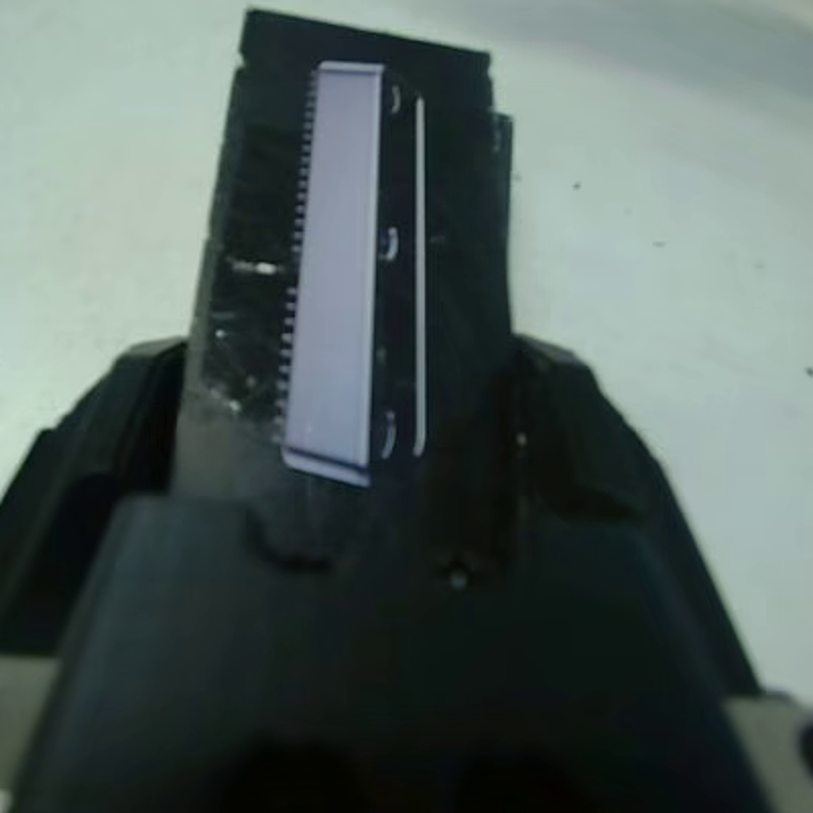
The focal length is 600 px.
Judging by the image, how wide do you think the pale label strip is? -> That'd be about 14 millimeters.
How far does the pale label strip lie from the point of view of this shot? -> Its depth is about 109 millimeters.
